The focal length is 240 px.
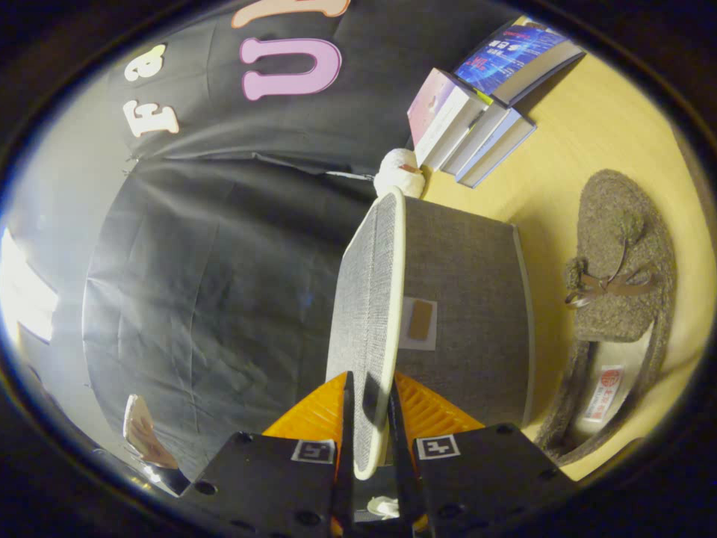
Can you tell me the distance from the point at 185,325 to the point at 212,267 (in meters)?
0.259

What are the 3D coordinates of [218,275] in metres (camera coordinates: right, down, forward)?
(-0.498, 0.021, 0.771)

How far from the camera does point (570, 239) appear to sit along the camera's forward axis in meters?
0.191

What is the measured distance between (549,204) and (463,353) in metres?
0.232

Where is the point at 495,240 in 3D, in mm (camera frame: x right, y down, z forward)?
(149, -38, 237)

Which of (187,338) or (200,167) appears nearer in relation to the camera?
(187,338)

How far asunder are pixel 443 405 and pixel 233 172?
110.1cm

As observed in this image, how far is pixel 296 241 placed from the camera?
865 mm

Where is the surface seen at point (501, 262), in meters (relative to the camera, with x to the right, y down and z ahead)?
(0.150, -0.009, 0.227)

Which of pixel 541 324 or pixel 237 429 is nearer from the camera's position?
pixel 541 324

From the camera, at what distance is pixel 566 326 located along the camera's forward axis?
0.181 metres

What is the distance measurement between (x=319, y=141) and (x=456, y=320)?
883 millimetres

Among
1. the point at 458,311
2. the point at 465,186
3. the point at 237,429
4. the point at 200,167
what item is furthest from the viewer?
the point at 200,167

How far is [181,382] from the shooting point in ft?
2.001

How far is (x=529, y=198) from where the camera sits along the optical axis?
255 millimetres

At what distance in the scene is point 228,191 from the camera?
2.821 ft

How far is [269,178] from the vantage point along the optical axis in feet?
2.918

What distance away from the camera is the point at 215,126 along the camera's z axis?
70.2cm

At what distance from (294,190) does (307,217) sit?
0.476 feet

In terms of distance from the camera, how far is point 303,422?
0.276ft

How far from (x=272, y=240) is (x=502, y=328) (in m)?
0.808

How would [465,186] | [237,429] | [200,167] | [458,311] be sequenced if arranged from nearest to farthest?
[458,311]
[465,186]
[237,429]
[200,167]

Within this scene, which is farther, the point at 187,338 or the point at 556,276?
the point at 187,338
